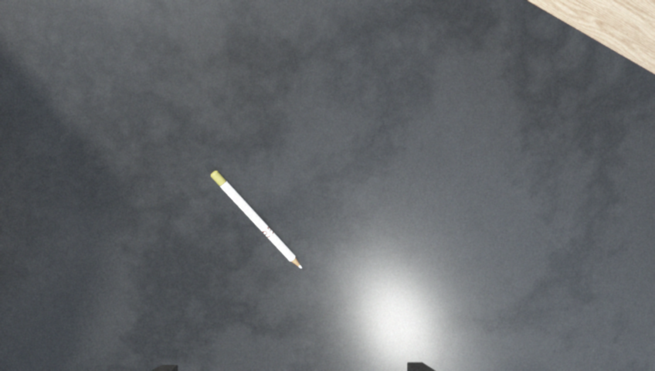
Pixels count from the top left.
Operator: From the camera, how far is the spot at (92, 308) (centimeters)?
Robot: 38.6
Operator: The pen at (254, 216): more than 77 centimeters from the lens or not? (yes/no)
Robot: No.
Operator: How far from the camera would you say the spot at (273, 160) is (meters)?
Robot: 0.366
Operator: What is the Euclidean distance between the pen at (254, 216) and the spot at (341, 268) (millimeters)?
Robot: 113
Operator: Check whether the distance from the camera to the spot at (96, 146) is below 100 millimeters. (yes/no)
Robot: No.
